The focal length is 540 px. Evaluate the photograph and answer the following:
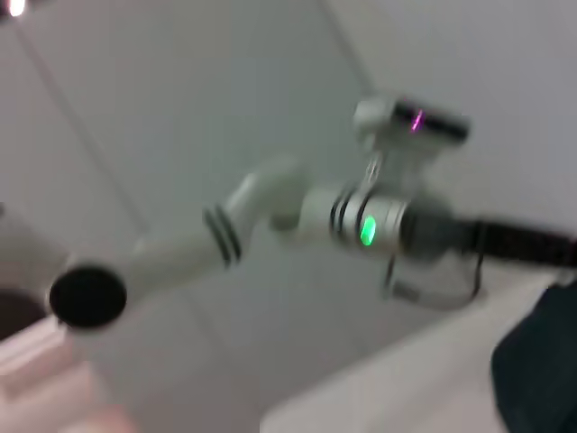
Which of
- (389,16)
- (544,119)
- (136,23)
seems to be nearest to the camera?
(544,119)

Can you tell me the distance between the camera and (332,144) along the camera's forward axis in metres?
1.25

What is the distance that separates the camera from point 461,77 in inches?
33.52

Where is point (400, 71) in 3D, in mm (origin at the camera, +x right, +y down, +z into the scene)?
(203, -281, 1048)

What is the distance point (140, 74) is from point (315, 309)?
67.0 centimetres

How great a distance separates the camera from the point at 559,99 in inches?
26.99

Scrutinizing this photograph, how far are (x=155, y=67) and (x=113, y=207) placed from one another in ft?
1.09

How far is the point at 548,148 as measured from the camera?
751 mm

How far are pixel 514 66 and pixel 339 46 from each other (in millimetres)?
575

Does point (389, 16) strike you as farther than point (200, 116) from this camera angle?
No

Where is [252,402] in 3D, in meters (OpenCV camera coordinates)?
(-0.100, 0.439, 1.304)

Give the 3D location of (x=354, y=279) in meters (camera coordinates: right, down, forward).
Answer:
(0.141, 0.142, 1.276)

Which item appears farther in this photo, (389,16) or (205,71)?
(205,71)

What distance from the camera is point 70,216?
125.3 cm

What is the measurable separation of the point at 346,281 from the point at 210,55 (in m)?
0.60

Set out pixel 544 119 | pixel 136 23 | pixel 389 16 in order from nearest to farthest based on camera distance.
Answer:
1. pixel 544 119
2. pixel 389 16
3. pixel 136 23

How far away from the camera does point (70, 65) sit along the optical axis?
4.027 ft

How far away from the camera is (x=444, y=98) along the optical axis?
94.3 cm

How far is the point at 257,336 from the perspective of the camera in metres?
1.29

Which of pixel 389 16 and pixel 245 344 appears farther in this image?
pixel 245 344

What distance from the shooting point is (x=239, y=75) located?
1234 mm

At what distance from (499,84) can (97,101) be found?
86.5 centimetres

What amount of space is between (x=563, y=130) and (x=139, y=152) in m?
0.88
